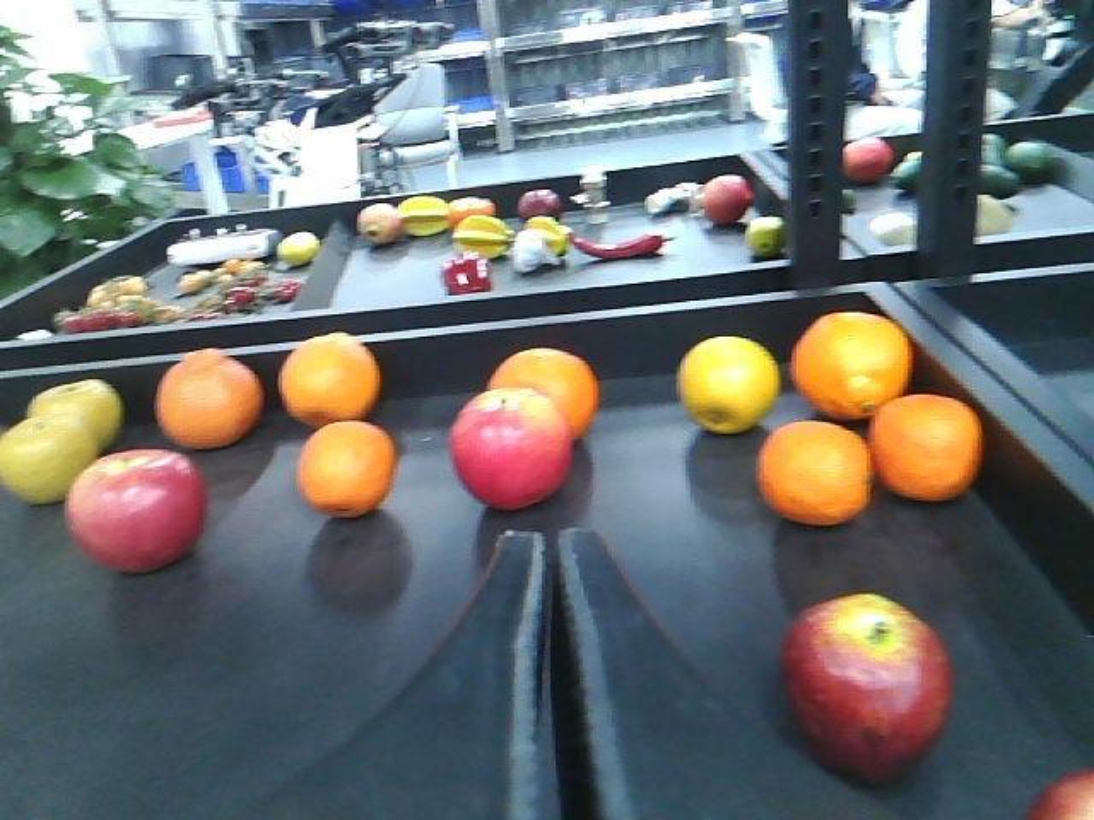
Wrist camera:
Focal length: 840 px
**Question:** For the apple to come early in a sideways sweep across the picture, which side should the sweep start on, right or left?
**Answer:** Right.

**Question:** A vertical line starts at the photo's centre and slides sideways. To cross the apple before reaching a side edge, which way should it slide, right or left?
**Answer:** Right.

